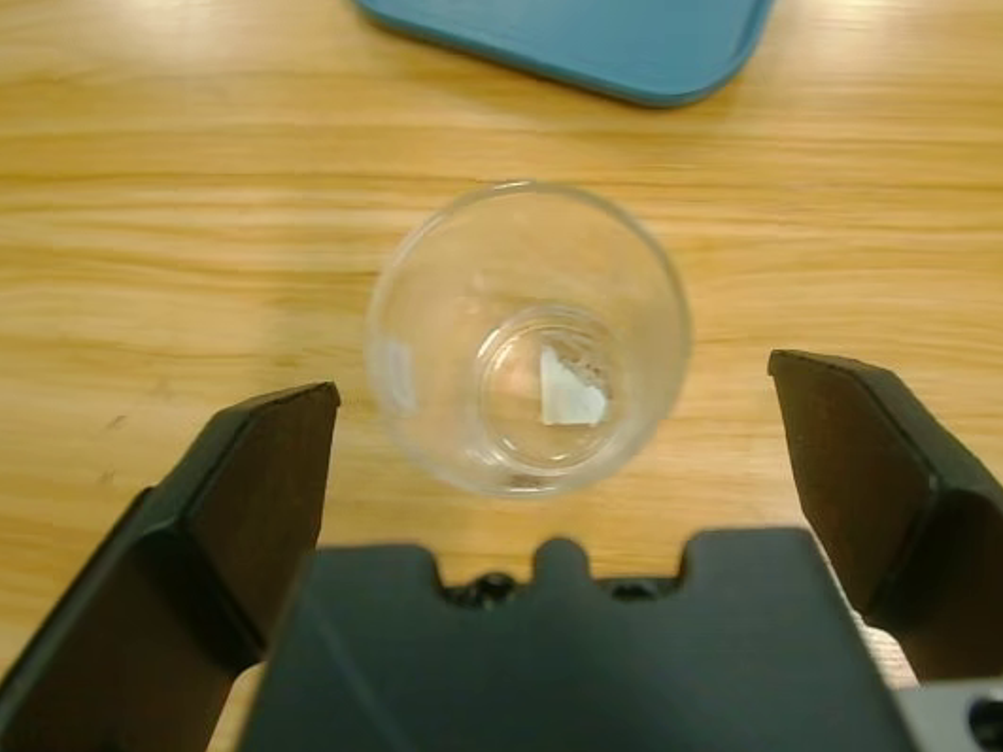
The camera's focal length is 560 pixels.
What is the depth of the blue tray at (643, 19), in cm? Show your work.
Physical size ≈ 14.6 cm
Edge pixels: (376, 20), (764, 20)
Size in the image = 764 - 376 = 388 px
Depth = focal length · physical size / size in the image = 560 · 14.6 / 388 = 21.1 cm
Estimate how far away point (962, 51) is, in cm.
20.6
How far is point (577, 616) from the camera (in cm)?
5.1
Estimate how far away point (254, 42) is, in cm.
22.8
